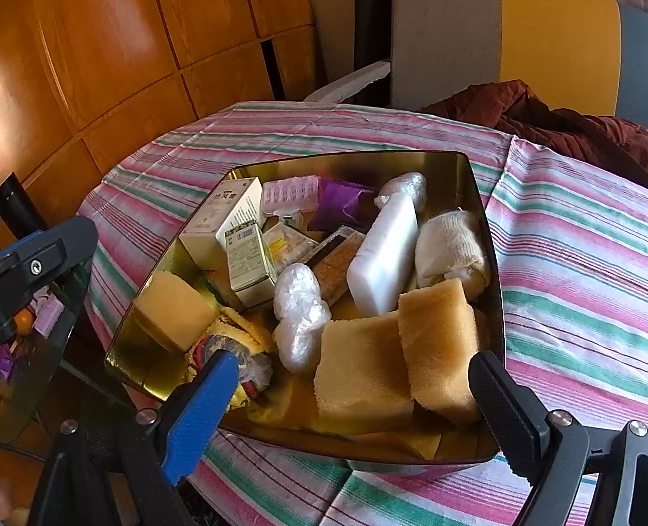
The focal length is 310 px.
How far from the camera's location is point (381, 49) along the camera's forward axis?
0.934 metres

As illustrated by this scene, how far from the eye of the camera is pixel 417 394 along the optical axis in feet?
0.430

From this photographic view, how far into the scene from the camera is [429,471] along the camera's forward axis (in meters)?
0.131

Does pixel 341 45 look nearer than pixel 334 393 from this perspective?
No

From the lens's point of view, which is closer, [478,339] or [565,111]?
[478,339]

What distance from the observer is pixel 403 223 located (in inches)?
8.80

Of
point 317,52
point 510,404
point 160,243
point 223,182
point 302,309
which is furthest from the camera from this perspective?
point 317,52

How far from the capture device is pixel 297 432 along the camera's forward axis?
18.4 cm

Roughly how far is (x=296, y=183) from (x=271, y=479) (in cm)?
28.0

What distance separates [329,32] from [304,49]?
0.161 metres

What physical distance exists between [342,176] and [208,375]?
0.917 feet

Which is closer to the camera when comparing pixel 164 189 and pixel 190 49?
pixel 164 189

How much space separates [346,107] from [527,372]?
55.8 cm

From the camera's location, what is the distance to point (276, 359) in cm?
21.5

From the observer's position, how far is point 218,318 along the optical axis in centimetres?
20.8

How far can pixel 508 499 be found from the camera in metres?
0.117

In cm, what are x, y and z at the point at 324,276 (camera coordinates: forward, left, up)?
(23.7, 0.0, -1.0)

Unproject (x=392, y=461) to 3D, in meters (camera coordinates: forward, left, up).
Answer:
(0.115, -0.029, -0.089)

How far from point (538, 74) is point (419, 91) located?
0.405 meters

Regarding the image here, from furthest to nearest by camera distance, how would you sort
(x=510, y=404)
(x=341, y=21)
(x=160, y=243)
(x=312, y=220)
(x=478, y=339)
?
(x=341, y=21), (x=160, y=243), (x=312, y=220), (x=478, y=339), (x=510, y=404)

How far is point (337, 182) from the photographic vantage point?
309mm

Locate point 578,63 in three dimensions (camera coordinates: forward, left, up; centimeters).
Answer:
(49.4, -68.4, 56.5)

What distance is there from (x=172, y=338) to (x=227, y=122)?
0.644m
